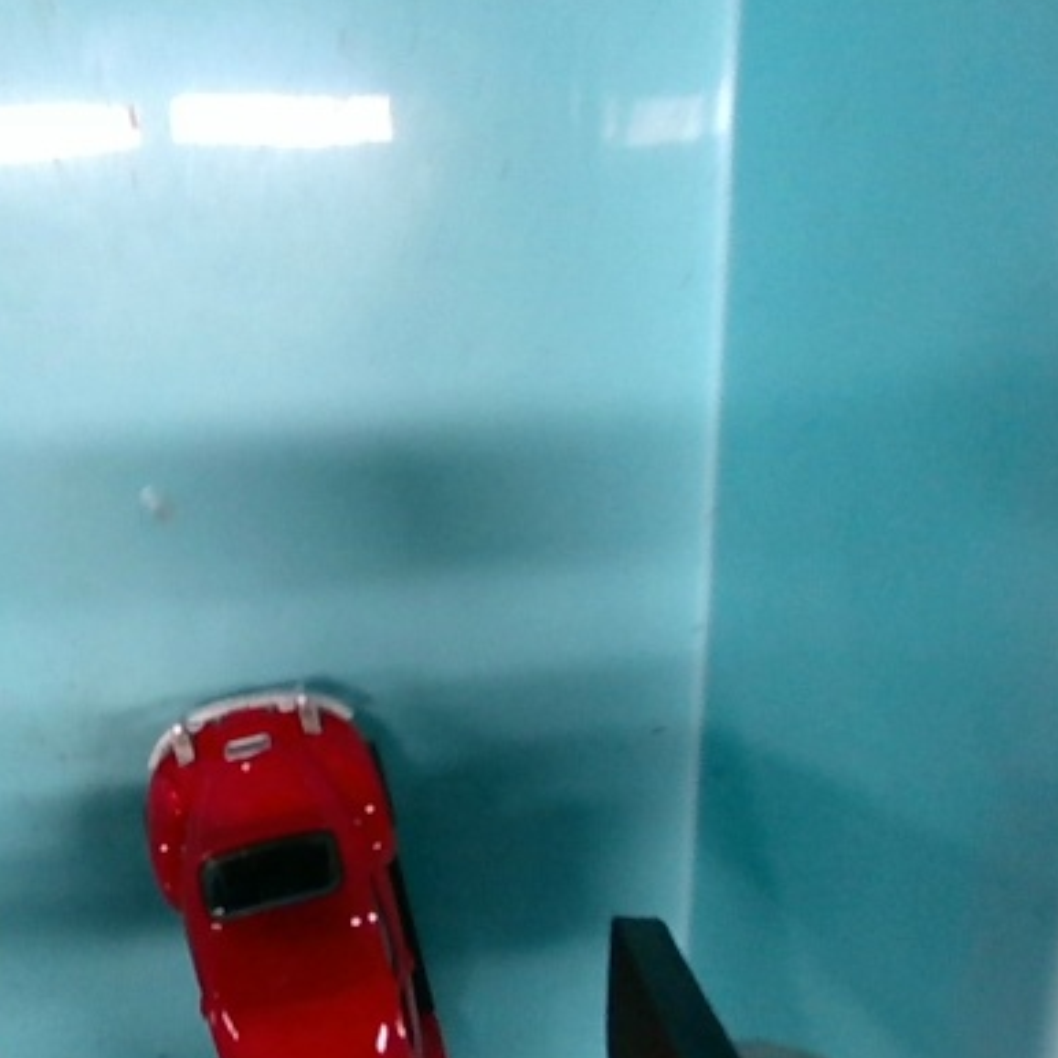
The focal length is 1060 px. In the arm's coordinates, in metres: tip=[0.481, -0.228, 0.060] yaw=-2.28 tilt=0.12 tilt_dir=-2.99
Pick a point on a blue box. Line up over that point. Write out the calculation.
Blue box: pixel (919, 448)
Where the gripper would land: (302, 875)
Error right in the picture ≈ 0.091 m
Error up in the picture ≈ 0.075 m
Picture right, in the arm's axes = (cos(yaw), sin(yaw)) = (cos(-2.28), sin(-2.28)) = (-0.651, -0.759)
Picture up, in the arm's axes = (-sin(yaw), cos(yaw)) = (0.759, -0.651)
Move = error right · picture right + error up · picture up = 0.091 · (-0.651, -0.759) + 0.075 · (0.759, -0.651) = (-0.002, -0.118) m
Goal = tip + move = (0.481, -0.228) + (-0.002, -0.118) = (0.479, -0.346) m
Length of the move = √((-0.002)² + (-0.118)²) = 0.118 m
Lined up already (within 0.02 m)? 0.118 ≥ 0.02, so no
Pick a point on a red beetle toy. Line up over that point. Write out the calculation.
Red beetle toy: pixel (308, 1020)
Where the gripper would land: (302, 875)
Error right in the picture ≈ 0.000 m
Error up in the picture ≈ -0.029 m
Picture right, in the arm's axes = (cos(yaw), sin(yaw)) = (cos(-2.28), sin(-2.28)) = (-0.651, -0.759)
Picture up, in the arm's axes = (-sin(yaw), cos(yaw)) = (0.759, -0.651)
Move = error right · picture right + error up · picture up = 0.000 · (-0.651, -0.759) + (-0.029) · (0.759, -0.651) = (-0.022, 0.019) m
Goal = tip + move = (0.481, -0.228) + (-0.022, 0.019) = (0.459, -0.209) m
Length of the move = √((-0.022)² + 0.019²) = 0.029 m
Lined up already (within 0.02 m)? 0.029 ≥ 0.02, so no
